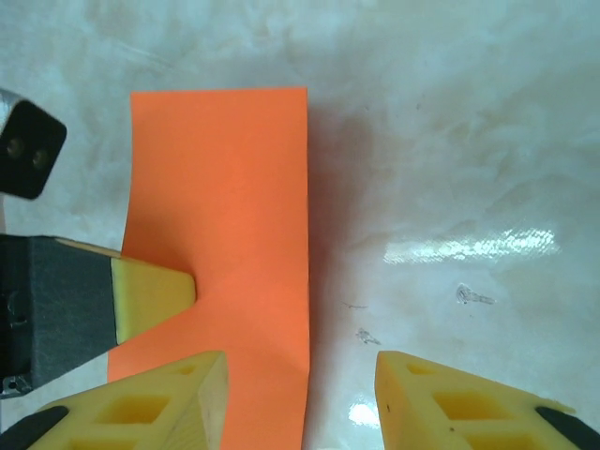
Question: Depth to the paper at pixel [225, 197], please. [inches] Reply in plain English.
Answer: Around 6.4 inches.

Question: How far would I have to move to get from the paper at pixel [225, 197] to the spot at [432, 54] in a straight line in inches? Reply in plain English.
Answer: Just about 4.4 inches.

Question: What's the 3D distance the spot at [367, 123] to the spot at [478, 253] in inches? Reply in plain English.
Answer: It comes to 3.1 inches.

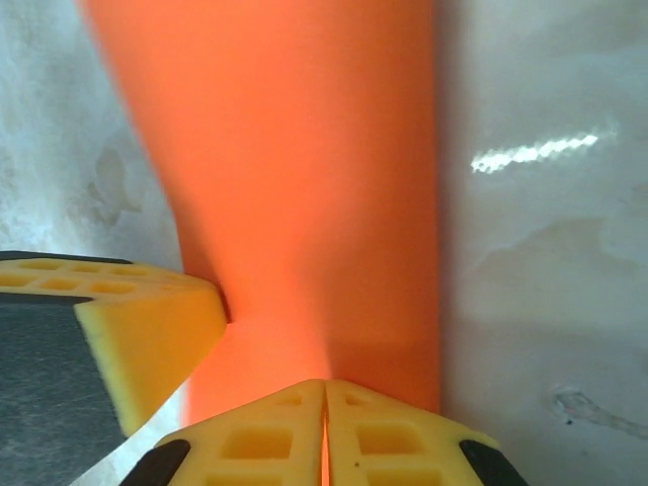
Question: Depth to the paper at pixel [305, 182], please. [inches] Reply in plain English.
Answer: Around 3.3 inches.

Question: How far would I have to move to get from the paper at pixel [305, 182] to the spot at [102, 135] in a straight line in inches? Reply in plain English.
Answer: Just about 4.1 inches.

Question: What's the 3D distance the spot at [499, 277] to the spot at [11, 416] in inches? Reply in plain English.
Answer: It comes to 3.9 inches.

